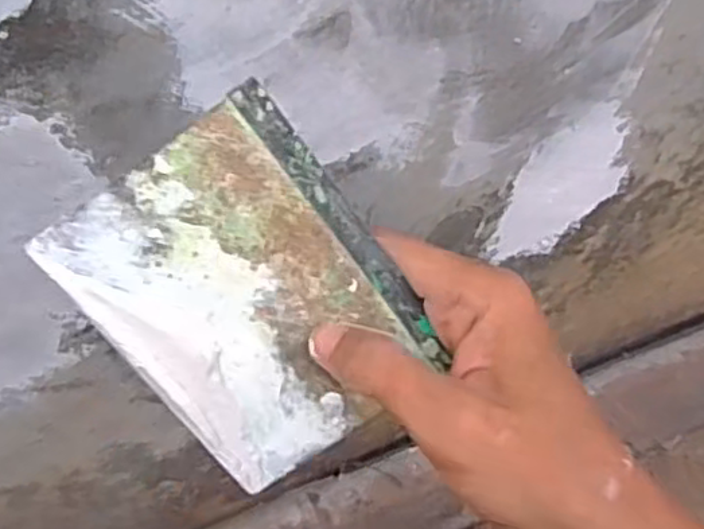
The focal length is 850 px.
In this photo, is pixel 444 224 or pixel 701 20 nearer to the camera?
pixel 701 20

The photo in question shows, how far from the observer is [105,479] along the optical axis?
55.8 centimetres

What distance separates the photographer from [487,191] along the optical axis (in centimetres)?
46.2

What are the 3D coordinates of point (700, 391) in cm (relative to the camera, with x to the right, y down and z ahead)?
(31.8, 11.5, 80.2)

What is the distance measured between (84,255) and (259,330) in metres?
0.061

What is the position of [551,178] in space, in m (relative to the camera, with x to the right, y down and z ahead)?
(0.112, -0.049, 0.483)

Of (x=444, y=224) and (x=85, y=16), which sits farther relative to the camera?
(x=444, y=224)

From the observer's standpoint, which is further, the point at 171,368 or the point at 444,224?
the point at 444,224

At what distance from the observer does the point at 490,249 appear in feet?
1.704

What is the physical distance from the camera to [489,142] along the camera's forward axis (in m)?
0.423

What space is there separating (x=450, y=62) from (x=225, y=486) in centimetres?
43.3

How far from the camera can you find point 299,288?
27.4 centimetres

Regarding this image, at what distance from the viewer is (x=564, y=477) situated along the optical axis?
0.245 meters

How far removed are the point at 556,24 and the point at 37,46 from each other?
0.220m

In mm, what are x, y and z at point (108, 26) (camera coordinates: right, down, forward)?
(-79, -77, 267)

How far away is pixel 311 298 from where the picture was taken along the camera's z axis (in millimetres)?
276

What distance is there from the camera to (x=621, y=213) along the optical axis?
56.1 cm

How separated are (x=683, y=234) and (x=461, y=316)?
0.436m

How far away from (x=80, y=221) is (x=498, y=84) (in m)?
0.209

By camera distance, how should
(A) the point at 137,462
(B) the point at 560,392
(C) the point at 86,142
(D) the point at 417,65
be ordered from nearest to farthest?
(B) the point at 560,392
(C) the point at 86,142
(D) the point at 417,65
(A) the point at 137,462

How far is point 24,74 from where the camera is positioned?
268mm

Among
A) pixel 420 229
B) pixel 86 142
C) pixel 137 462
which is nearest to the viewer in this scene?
pixel 86 142

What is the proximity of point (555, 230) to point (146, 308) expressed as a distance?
1.095 feet
